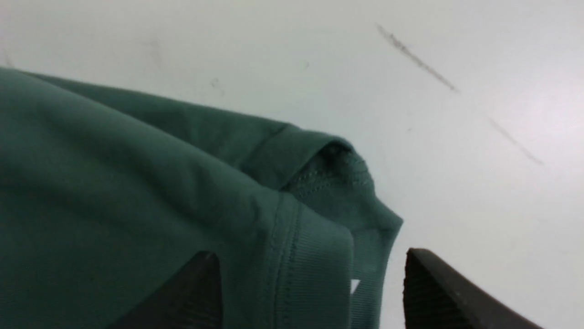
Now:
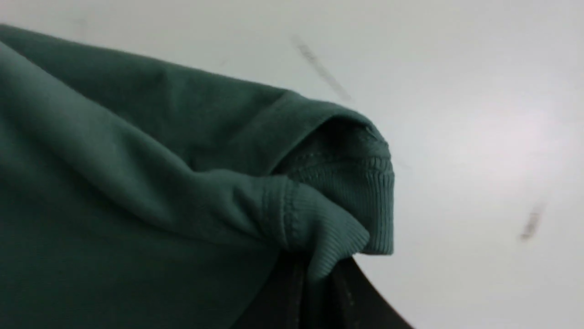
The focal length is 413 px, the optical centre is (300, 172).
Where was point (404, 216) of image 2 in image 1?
[529, 220]
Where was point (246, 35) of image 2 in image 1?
[330, 34]
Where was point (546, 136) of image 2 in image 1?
out of view
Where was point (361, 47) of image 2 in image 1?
[463, 29]
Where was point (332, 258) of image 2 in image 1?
on the gripper
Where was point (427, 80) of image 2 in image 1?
[547, 58]
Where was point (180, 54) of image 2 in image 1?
[262, 64]
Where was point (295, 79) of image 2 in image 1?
[389, 76]
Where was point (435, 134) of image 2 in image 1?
[561, 121]
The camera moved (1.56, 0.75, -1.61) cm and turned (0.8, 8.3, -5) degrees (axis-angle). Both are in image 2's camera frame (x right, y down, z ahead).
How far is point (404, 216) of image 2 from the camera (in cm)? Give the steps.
Match in image 1: (529, 220)
Lens distortion: small
With the camera's turn undone = (529, 220) rotated by (-0.8, -8.3, 5) degrees = (452, 239)
Parallax in x = 452 − 404 = 48 px
Pixels from centre = 452 − 300 = 152 px
Depth = (focal length × move right − pixels from centre × move ahead) / parallax = (413 × 1.56 − 152 × (-1.61)) / 48 = (644.28 − (-244.72)) / 48 = 889 / 48 = 18.5 cm
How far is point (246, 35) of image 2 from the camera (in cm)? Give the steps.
Match in image 1: (330, 34)
Lens distortion: small
With the camera's turn undone = (330, 34) rotated by (-0.8, -8.3, 5) degrees = (282, 41)
Parallax in x = 282 − 246 = 36 px
Pixels from centre = 282 − 300 = -18 px
Depth = (focal length × move right − pixels from centre × move ahead) / parallax = (413 × 1.56 − (-18) × (-1.61)) / 36 = (644.28 − 28.98) / 36 = 615.3 / 36 = 17.1 cm
